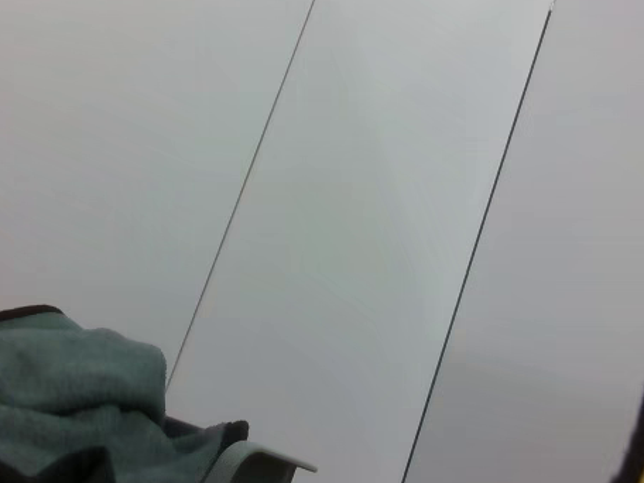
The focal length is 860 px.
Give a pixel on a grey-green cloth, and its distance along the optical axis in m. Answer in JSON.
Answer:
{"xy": [16, 377], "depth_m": 0.337}

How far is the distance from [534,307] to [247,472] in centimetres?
67.6

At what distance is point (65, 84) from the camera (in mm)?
519

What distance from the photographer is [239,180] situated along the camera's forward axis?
0.648 meters

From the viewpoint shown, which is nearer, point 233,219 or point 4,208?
point 4,208

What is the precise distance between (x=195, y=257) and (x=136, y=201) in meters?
0.070

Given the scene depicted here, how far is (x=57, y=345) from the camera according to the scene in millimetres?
377

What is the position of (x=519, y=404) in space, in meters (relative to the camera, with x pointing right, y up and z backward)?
(0.200, -0.167, -0.891)

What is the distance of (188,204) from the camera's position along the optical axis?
0.609 metres

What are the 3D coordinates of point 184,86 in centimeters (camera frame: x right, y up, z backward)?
(-9.5, 10.7, -59.4)

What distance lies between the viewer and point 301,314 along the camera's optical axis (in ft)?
2.385

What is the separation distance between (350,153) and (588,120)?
0.361 meters

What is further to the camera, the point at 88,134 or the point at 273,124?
the point at 273,124

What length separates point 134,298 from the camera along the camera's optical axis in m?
0.578

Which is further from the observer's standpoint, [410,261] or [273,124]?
[410,261]

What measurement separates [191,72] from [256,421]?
0.284 metres

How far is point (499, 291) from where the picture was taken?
0.947m

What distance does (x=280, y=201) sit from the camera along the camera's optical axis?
0.689 meters
